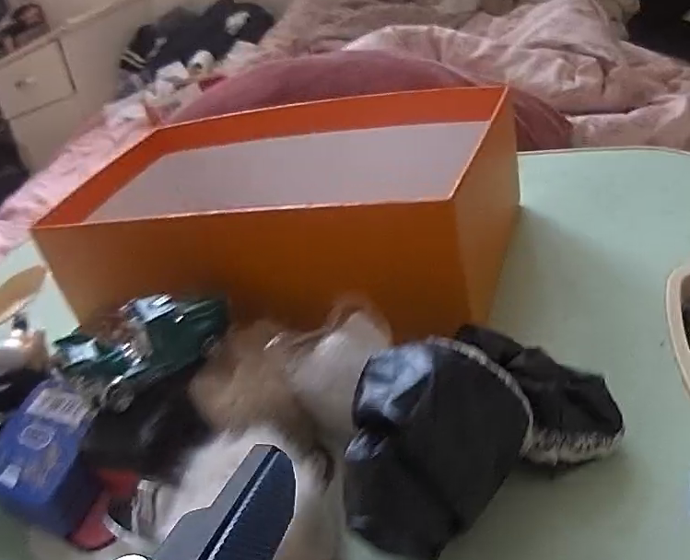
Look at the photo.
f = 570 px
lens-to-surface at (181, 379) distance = 205 mm
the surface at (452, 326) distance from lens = 213 mm
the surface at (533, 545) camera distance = 141 mm
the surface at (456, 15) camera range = 1123 mm
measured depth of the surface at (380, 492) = 133 mm
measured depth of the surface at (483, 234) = 215 mm
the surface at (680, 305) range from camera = 200 mm
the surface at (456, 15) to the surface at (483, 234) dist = 1079 mm
